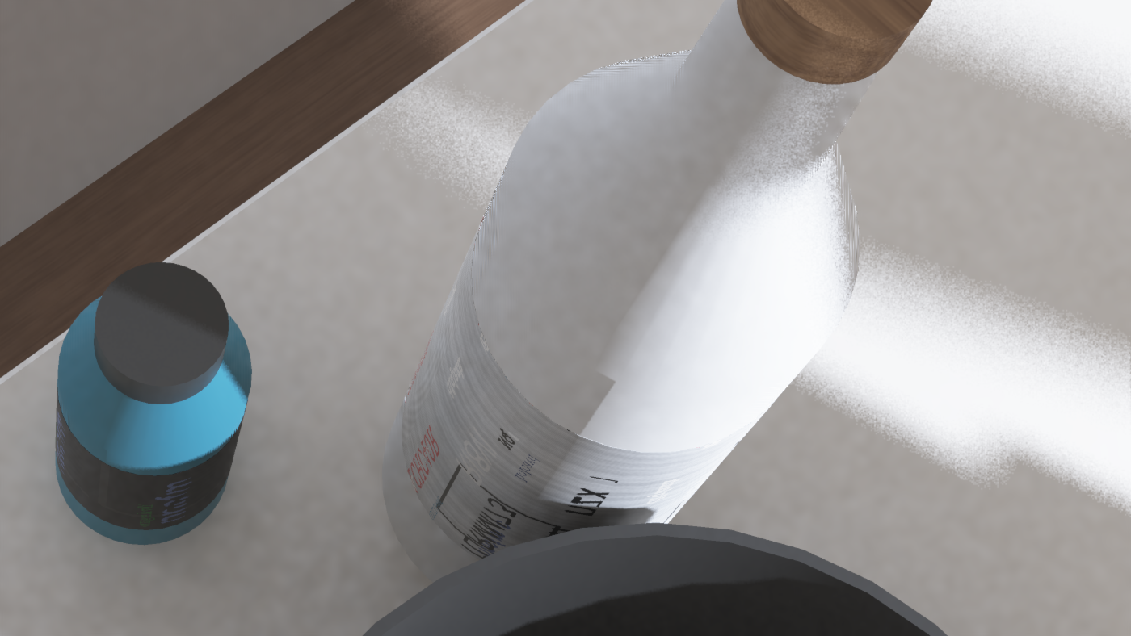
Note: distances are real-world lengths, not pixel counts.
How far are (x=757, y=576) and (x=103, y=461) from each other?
15.8 cm

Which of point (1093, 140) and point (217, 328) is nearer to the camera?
point (217, 328)

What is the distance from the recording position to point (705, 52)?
0.44m

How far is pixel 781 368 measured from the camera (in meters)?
0.50

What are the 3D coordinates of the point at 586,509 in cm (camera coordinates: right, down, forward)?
(0.5, 4.4, 57.1)

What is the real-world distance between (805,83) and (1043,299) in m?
0.33

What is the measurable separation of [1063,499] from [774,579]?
0.16 metres

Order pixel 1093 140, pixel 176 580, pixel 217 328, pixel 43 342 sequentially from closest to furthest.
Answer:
pixel 217 328, pixel 176 580, pixel 1093 140, pixel 43 342

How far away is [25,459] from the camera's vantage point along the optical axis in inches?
25.80

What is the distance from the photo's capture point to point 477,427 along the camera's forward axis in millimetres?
562

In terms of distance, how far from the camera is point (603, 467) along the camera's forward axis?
54.2cm

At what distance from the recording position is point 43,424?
66.0cm

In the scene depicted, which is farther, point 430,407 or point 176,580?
point 176,580

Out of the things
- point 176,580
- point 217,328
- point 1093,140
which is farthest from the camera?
point 1093,140

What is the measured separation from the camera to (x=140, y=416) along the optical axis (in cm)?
57.4

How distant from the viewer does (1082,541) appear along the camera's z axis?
0.71 meters

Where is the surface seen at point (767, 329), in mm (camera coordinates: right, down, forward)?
(40, 2, 487)

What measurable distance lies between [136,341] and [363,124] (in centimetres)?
16.5

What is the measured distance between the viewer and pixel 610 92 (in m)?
0.48

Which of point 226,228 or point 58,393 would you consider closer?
point 58,393

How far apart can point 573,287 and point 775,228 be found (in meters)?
0.04

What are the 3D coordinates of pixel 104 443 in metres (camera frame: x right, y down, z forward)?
(-0.108, 0.029, 0.583)

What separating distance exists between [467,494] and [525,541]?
1.9 centimetres
